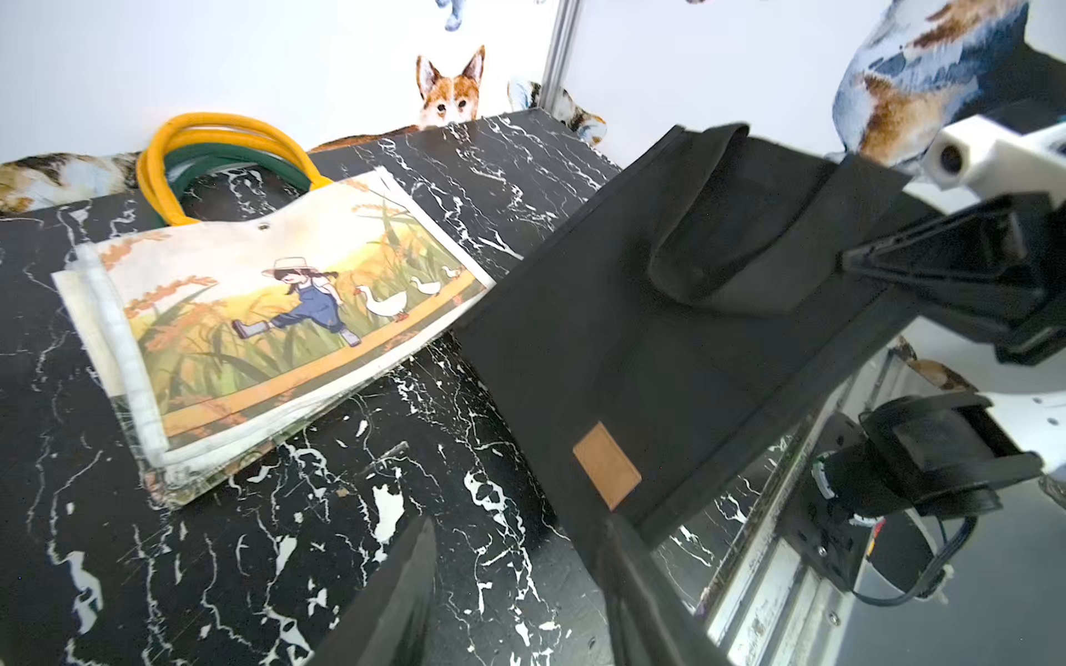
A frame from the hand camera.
Prompt: Report the point-to-point distance between the tan label seen at <608, 468> and the bag seen at <239, 322>.
A: 35.4 centimetres
B: 63.4 centimetres
Response: A

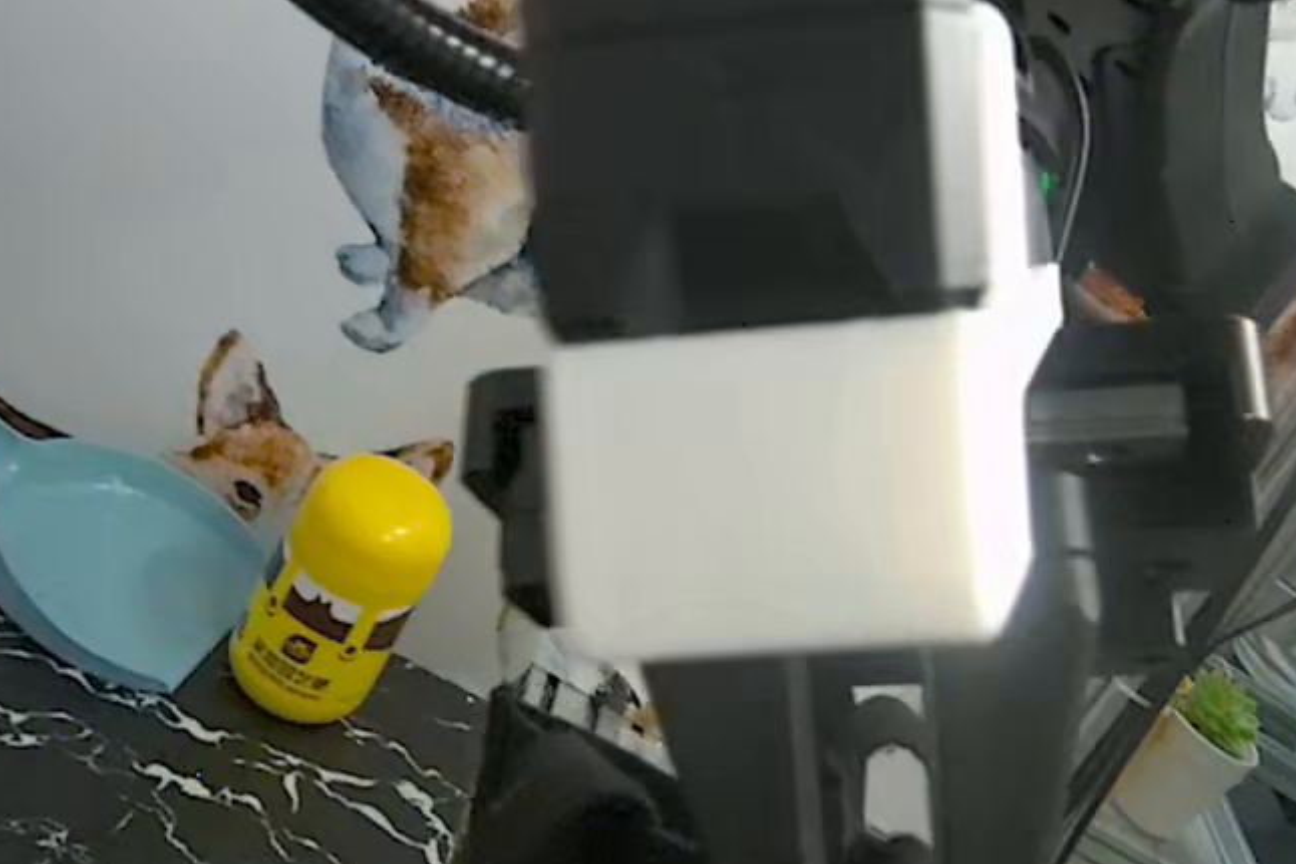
Prompt: Report the point-to-point distance between the yellow bottle seen at <356, 560> and the light blue plastic scoop seen at <115, 552>.
A: 3.5 centimetres
B: 9.1 centimetres
C: 5.7 centimetres
D: 14.6 centimetres
Response: D

